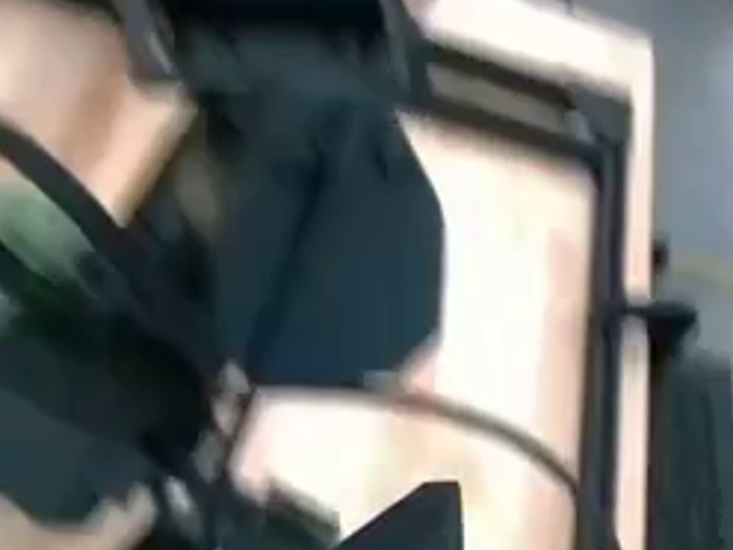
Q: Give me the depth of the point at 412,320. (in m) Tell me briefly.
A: The distance from the camera to the point at 412,320 is 0.259 m.
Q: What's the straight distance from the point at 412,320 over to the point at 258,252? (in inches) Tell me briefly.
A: Taking depth into account, the point at 412,320 and the point at 258,252 are 1.8 in apart.
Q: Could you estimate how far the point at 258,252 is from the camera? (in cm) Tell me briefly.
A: The estimated depth of the point at 258,252 from the camera is 24.4 cm.
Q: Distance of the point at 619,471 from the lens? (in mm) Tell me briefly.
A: The distance from the camera to the point at 619,471 is 567 mm.
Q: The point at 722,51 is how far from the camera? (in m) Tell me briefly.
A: The point at 722,51 appears at a camera distance of 2.326 m.
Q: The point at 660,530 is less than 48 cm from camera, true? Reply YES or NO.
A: NO
